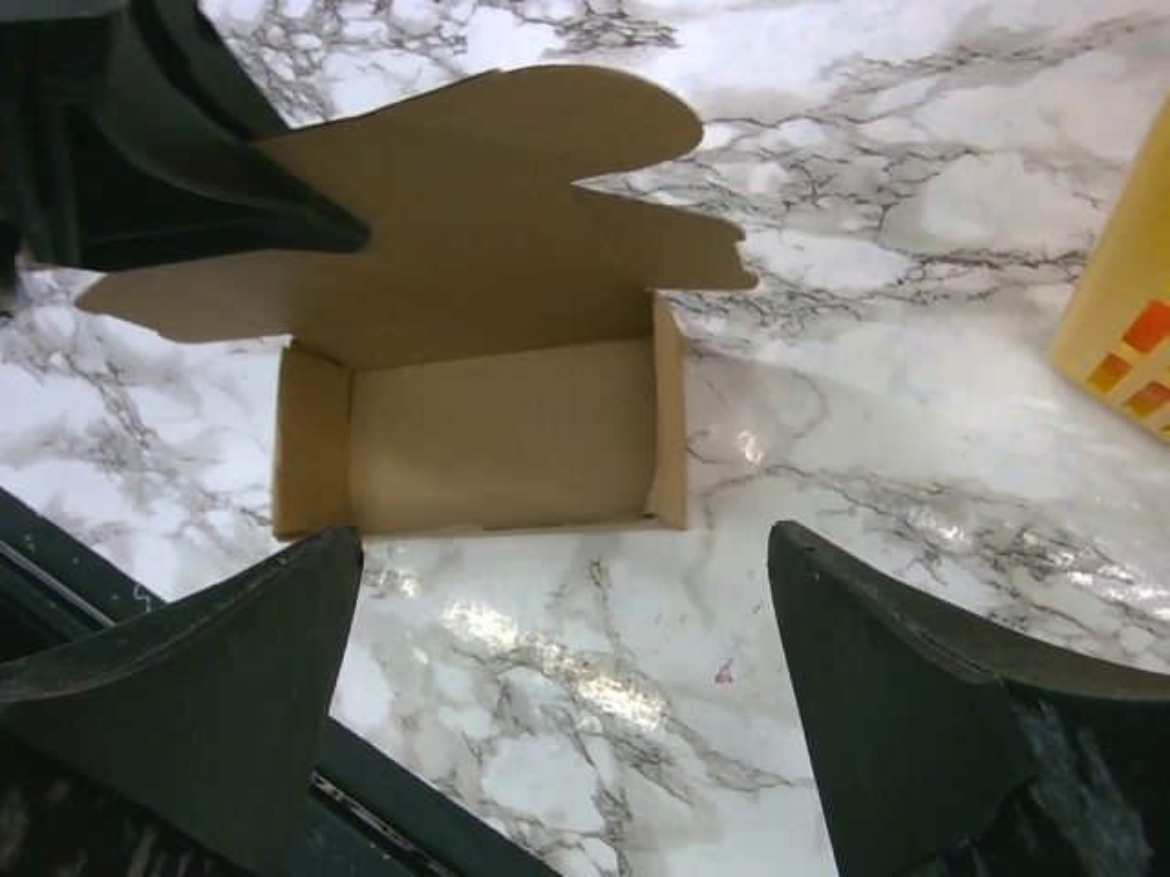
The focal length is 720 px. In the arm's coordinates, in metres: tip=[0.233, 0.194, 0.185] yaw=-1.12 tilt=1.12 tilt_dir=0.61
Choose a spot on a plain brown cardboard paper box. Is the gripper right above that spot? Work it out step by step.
Plain brown cardboard paper box: pixel (481, 366)
Spot straight below the gripper: (702, 570)
Gap right in the image ≈ -0.102 m
Gap up in the image ≈ 0.101 m
Image right, in the arm's axes = (cos(yaw), sin(yaw)) = (cos(-1.12), sin(-1.12)) = (0.436, -0.900)
Image up, in the arm's axes = (-sin(yaw), cos(yaw)) = (0.900, 0.436)
Move = gap right × image right + gap up × image up = -0.102 × (0.436, -0.900) + 0.101 × (0.900, 0.436) = (0.046, 0.136) m
New position = tip + move = (0.233, 0.194) + (0.046, 0.136) = (0.279, 0.330) m
Length of the move = √(0.046² + 0.136²) = 0.144 m
Lined up (within 0.02 m)? 0.144 ≥ 0.02, so no
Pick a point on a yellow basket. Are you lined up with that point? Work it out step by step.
Yellow basket: pixel (1110, 346)
Spot straight below the gripper: (702, 570)
Gap right in the image ≈ 0.141 m
Gap up in the image ≈ 0.061 m
Image right, in the arm's axes = (cos(yaw), sin(yaw)) = (cos(-1.12), sin(-1.12)) = (0.436, -0.900)
Image up, in the arm's axes = (-sin(yaw), cos(yaw)) = (0.900, 0.436)
Move = gap right × image right + gap up × image up = 0.141 × (0.436, -0.900) + 0.061 × (0.900, 0.436) = (0.116, -0.100) m
New position = tip + move = (0.233, 0.194) + (0.116, -0.100) = (0.349, 0.094) m
Length of the move = √(0.116² + (-0.100)²) = 0.153 m
Lined up (within 0.02 m)? 0.153 ≥ 0.02, so no
